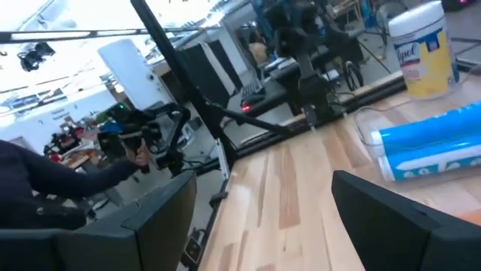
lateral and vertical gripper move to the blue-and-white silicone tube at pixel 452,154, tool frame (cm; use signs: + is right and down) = [+32, +10]
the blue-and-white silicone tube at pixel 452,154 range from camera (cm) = 38
